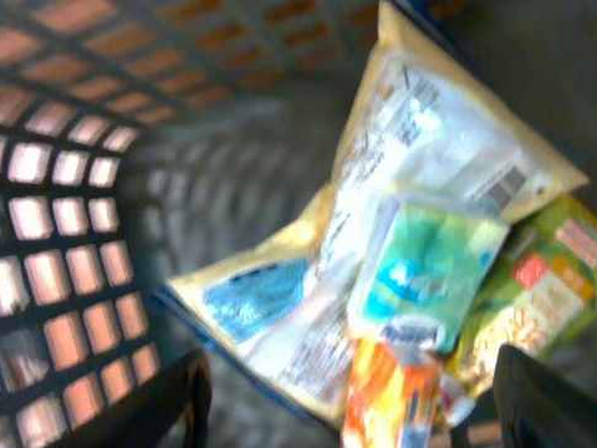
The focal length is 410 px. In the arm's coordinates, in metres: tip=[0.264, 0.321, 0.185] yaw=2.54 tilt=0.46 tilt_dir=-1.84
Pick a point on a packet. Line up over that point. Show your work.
Packet: pixel (435, 242)
Spot straight below the gripper: (387, 292)
Error right in the image: about 0.022 m
Error up in the image: about 0.024 m
Image right, in the arm's axes = (cos(yaw), sin(yaw)) = (cos(2.54), sin(2.54)) = (-0.824, 0.566)
Image up, in the arm's axes = (-sin(yaw), cos(yaw)) = (-0.566, -0.824)
Move = error right * image right + error up * image up = 0.022 * (-0.824, 0.566) + 0.024 * (-0.566, -0.824) = (-0.032, -0.007) m
Target = tip + move = (0.264, 0.321) + (-0.032, -0.007) = (0.232, 0.314) m
Length of the move = sqrt((-0.032)^2 + (-0.007)^2) = 0.033 m
Lined up already (within 0.02 m)? 0.033 >= 0.02, so no
